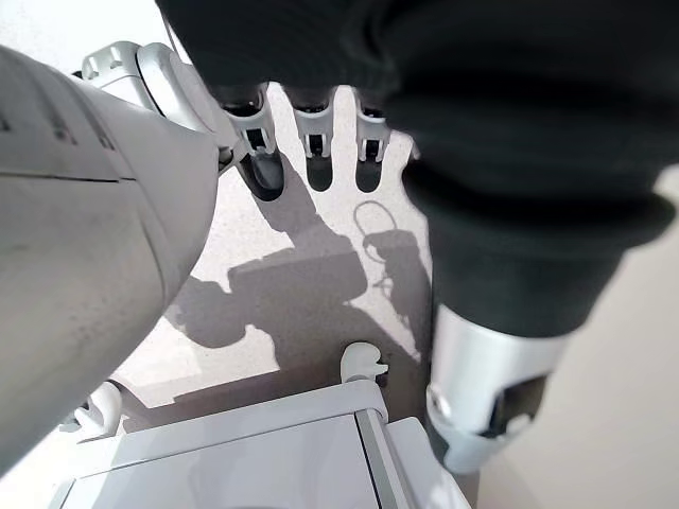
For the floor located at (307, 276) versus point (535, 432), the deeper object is the floor located at (307, 276).
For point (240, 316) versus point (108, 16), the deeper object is point (240, 316).
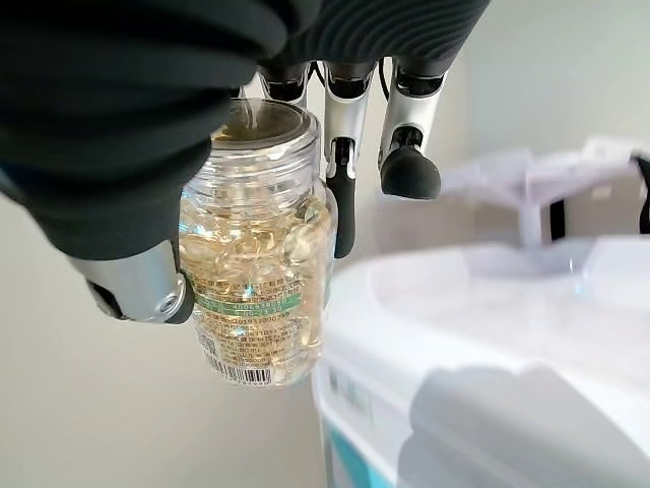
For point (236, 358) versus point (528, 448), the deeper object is point (528, 448).
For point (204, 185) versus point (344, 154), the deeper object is point (344, 154).
